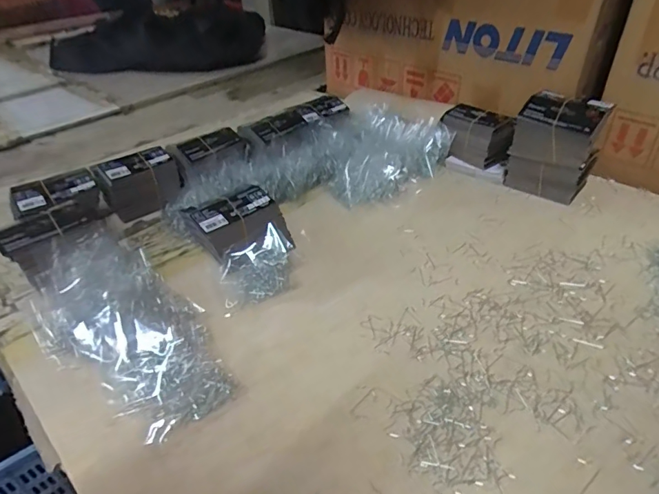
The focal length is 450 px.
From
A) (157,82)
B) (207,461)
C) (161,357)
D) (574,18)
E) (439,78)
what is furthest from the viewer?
(157,82)

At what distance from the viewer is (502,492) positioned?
339 millimetres

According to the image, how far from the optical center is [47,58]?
119.5 cm

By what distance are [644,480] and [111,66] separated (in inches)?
56.44

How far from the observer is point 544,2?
663 mm

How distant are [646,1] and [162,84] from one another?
99.4 centimetres

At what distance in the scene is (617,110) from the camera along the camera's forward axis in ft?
2.192

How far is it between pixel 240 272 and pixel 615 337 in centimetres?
40.3

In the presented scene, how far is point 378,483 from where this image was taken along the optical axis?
1.135 feet

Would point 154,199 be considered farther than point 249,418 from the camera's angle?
Yes

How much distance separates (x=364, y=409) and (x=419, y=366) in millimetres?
71

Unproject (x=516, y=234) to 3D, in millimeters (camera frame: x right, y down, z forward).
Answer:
(249, -17, 597)

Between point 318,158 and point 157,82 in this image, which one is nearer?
point 318,158

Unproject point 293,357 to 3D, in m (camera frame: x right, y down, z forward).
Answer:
(-0.036, 0.109, 0.446)

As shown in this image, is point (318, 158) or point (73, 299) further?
point (318, 158)

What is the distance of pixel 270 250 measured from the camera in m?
0.539

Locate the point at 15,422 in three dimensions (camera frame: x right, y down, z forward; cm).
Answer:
(-76.7, 42.9, 109.6)

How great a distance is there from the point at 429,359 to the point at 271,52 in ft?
4.093

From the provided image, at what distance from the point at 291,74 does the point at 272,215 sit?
76.5 cm

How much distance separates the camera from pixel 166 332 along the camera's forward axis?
1.482 feet

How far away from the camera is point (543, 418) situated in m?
0.384

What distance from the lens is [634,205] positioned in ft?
2.114

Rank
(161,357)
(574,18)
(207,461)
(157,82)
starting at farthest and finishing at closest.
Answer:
(157,82) → (574,18) → (161,357) → (207,461)
